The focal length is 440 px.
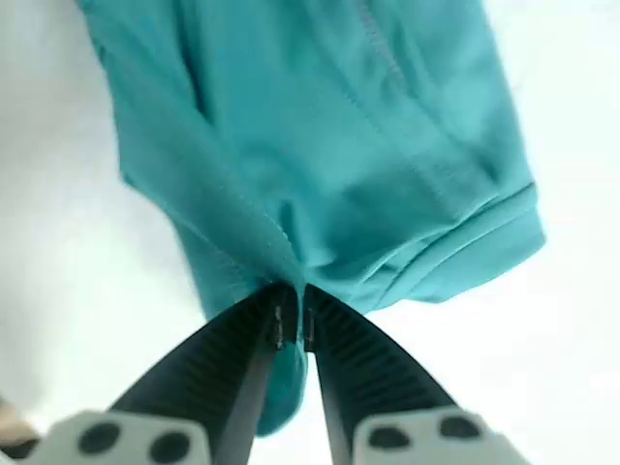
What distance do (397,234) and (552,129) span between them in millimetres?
79

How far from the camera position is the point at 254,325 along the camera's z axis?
0.111 metres

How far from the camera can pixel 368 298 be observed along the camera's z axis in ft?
0.533

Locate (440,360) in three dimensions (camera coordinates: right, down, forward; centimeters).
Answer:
(5.7, 6.2, 21.1)

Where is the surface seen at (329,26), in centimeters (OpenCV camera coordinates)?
(0.3, -6.9, 14.6)

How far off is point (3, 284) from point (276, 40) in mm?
148

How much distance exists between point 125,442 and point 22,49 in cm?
14.4

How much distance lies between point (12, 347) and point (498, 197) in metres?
0.211

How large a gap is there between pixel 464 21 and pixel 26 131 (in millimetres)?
161

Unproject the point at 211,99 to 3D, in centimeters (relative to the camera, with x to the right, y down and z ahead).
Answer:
(-3.5, -4.3, 14.2)

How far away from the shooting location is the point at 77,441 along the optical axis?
70 mm

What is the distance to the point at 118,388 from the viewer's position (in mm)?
203

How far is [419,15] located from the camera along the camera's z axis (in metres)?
0.148

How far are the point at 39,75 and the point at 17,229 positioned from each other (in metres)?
0.060

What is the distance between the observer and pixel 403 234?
154 millimetres

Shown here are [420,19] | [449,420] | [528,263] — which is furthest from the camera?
[528,263]

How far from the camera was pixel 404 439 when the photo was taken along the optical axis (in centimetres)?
7.4

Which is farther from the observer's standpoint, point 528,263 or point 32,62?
point 528,263

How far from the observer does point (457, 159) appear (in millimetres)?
160

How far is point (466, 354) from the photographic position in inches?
8.28

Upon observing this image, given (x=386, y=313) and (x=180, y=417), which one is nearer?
(x=180, y=417)

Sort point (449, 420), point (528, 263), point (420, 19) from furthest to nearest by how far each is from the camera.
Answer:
point (528, 263)
point (420, 19)
point (449, 420)

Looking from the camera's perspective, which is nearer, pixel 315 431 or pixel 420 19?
pixel 420 19
